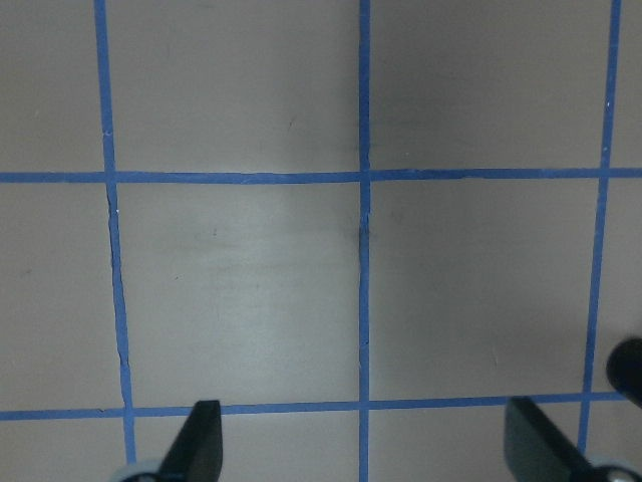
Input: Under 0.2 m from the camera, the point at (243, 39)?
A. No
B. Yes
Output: A.
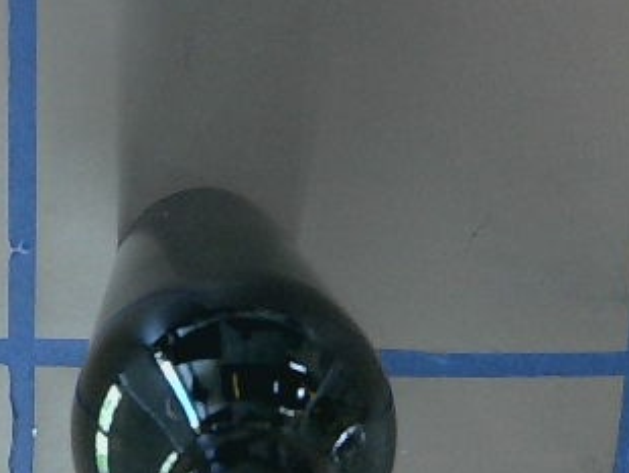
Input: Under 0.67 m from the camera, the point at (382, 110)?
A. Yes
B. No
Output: A.
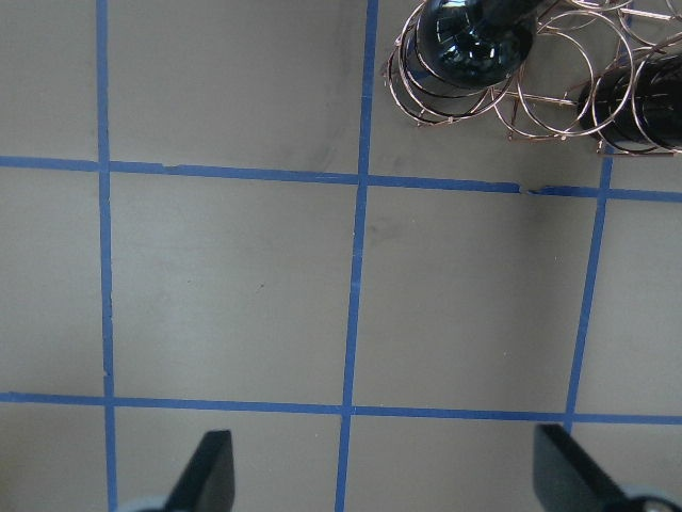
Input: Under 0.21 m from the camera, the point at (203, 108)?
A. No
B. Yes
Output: A.
